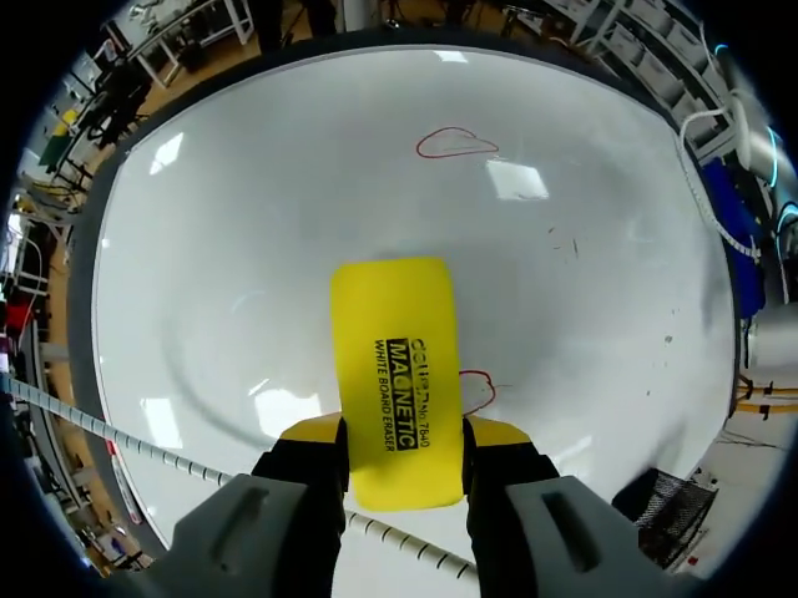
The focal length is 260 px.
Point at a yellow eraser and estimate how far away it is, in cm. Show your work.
Position in the image: (394, 324)
Opposite edges: (340, 388), (458, 380)
Apparent span = √((458 − 340)² + (388 − 380)²) = 118 px
True span ≈ 4.5 cm
Depth = focal length × true span / apparent span = 260 × 4.5 / 118 = 9.9 cm
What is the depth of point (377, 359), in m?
0.096
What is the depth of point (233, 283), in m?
0.135
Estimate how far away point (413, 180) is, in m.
0.147
